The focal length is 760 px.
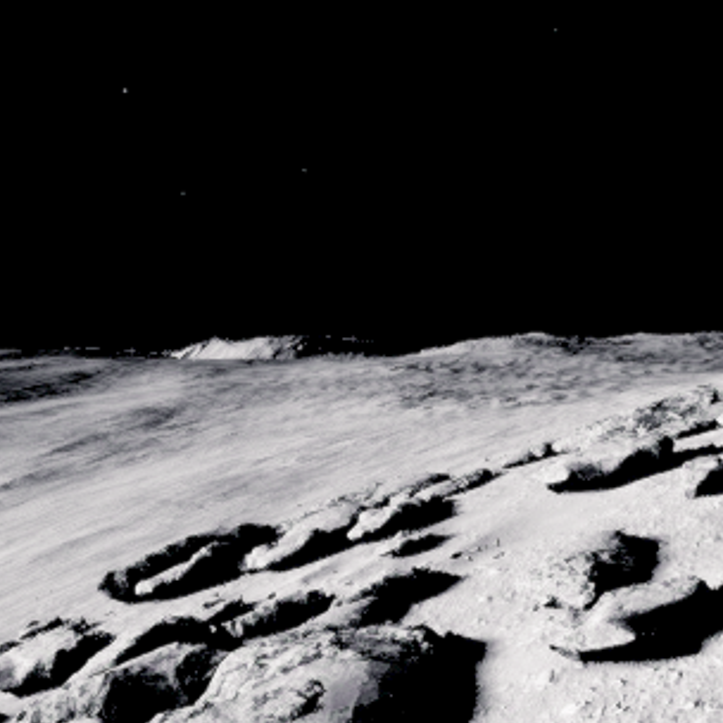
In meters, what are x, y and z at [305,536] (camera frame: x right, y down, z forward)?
(-0.57, 1.90, 8.74)

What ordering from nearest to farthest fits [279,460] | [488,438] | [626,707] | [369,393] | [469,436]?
[626,707] < [488,438] < [469,436] < [279,460] < [369,393]

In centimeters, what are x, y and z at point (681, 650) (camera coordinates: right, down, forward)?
(133, 118, 318)

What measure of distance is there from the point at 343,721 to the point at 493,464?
29.0 feet

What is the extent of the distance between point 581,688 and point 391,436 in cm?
2377

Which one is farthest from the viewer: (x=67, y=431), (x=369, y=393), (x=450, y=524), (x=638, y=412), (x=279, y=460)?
(x=369, y=393)

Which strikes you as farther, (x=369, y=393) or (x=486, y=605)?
(x=369, y=393)

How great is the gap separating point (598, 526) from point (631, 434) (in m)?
3.37

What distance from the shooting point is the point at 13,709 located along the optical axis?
6602 millimetres

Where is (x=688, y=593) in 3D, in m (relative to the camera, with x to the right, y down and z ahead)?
(1.44, 1.00, 3.34)

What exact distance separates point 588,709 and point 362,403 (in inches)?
1847

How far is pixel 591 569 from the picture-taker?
13.8ft

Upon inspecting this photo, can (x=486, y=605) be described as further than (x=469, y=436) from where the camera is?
No

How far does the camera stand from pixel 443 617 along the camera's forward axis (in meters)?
4.86

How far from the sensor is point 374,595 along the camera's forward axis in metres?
5.48

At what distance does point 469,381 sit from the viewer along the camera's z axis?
196 feet

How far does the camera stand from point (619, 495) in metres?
6.43

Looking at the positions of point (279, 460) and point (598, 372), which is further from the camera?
point (598, 372)

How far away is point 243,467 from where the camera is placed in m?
26.9

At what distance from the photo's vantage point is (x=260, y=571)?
8.98 metres

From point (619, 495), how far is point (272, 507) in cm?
984

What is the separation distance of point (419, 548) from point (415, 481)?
362cm

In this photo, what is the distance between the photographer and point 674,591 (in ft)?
11.1
